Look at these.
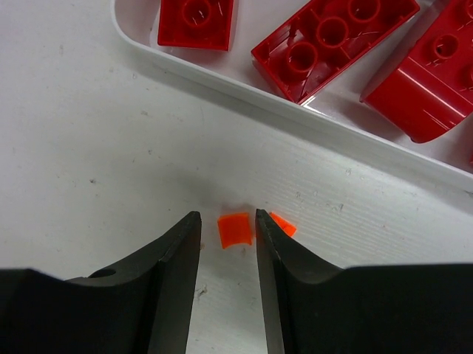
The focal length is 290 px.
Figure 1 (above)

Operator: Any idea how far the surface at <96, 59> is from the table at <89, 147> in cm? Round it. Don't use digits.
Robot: Five centimetres
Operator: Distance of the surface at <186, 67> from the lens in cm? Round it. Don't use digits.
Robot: Twelve centimetres
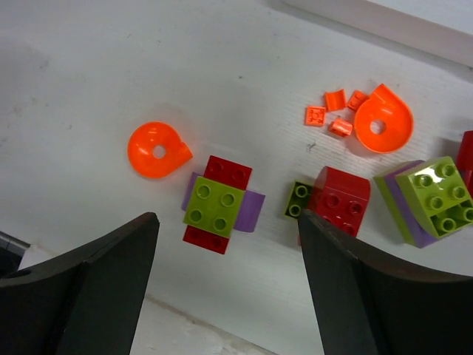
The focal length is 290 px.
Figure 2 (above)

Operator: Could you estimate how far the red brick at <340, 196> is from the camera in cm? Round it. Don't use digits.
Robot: Twenty centimetres
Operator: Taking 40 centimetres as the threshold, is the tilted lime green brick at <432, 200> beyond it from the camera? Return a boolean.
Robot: False
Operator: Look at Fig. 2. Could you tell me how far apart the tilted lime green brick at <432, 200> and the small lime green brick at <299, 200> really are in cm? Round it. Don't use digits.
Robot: Nine centimetres
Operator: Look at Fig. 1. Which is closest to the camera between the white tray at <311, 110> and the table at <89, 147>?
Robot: The white tray
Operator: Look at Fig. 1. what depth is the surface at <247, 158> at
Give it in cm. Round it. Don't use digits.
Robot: Sixteen centimetres
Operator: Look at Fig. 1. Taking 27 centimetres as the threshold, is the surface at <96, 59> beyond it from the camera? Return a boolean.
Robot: False
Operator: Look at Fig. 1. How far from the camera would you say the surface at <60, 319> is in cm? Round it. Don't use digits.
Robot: Four centimetres
